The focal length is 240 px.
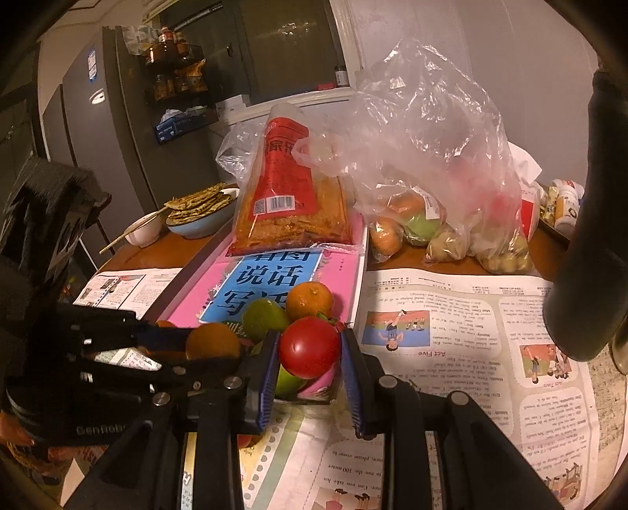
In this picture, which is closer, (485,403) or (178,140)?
(485,403)

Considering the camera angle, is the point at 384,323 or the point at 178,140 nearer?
the point at 384,323

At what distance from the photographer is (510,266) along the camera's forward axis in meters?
0.214

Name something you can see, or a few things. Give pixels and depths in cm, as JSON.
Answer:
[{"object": "tomato", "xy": [310, 346], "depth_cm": 10.5}]

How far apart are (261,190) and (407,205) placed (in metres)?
0.194

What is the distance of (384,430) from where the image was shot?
6.7cm

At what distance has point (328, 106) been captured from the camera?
102.7 cm

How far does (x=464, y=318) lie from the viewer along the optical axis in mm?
196

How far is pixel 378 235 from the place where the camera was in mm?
278

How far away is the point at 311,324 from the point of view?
113 mm

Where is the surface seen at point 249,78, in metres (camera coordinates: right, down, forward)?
(-0.367, -1.142, 1.026)

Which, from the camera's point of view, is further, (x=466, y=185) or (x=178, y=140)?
(x=178, y=140)

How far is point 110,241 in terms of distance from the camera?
97.9 centimetres

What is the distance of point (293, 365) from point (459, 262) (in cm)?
25.4

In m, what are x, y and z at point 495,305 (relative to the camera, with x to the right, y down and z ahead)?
(0.193, 0.033, 0.197)

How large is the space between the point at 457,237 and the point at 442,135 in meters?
0.118

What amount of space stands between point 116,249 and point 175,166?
1.907 ft

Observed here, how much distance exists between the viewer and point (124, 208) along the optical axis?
81.8 cm
